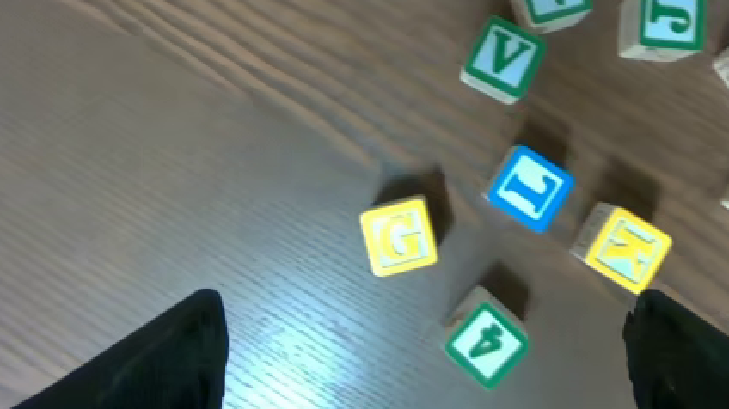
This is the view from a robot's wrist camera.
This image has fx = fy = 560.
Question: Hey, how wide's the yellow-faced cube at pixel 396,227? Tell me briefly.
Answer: Just about 3.1 centimeters.

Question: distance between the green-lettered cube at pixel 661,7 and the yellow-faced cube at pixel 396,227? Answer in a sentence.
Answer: They're about 15.9 centimeters apart.

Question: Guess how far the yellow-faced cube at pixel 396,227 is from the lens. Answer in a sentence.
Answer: It's roughly 25.5 centimeters from the lens.

